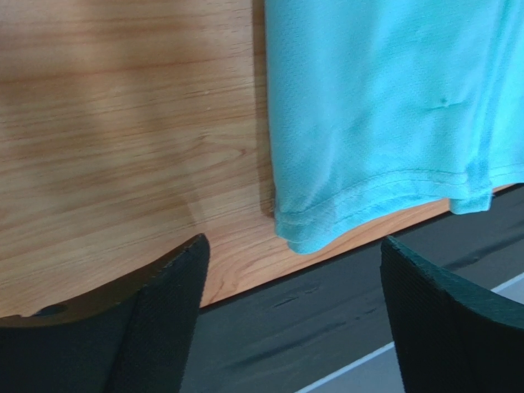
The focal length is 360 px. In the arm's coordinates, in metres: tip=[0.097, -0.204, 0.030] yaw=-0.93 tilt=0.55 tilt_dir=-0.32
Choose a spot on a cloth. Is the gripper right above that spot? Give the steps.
Cloth: pixel (437, 86)
Where the gripper would land: (278, 223)
Error right in the image: about 0.078 m
Error up in the image: about 0.051 m
Image right, in the arm's axes = (cos(yaw), sin(yaw)) = (cos(-0.93), sin(-0.93)) = (0.598, -0.802)
Image up, in the arm's axes = (-sin(yaw), cos(yaw)) = (0.802, 0.598)
Move = error right * image right + error up * image up = 0.078 * (0.598, -0.802) + 0.051 * (0.802, 0.598) = (0.088, -0.032) m
Goal = tip + move = (0.097, -0.204) + (0.088, -0.032) = (0.185, -0.236) m
Distance to move = sqrt(0.088^2 + (-0.032)^2) = 0.094 m
Lined up (within 0.02 m)? 0.094 >= 0.02, so no
